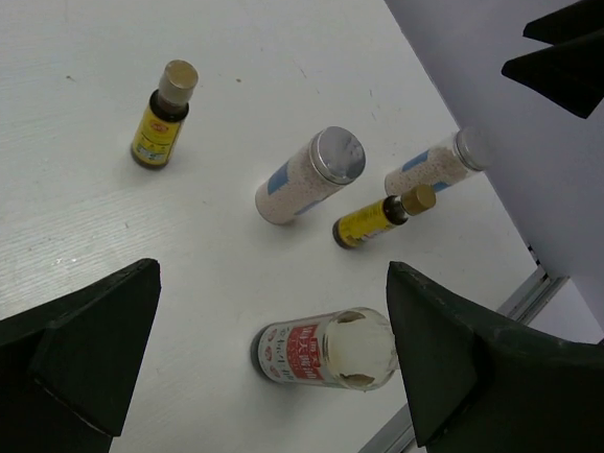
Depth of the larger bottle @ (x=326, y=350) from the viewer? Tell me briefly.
It's roughly 331mm from the lens.
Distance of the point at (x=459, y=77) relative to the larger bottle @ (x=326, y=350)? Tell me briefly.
Straight line: 656mm.
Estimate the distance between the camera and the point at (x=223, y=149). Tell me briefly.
The camera is 509mm from the point at (x=223, y=149).
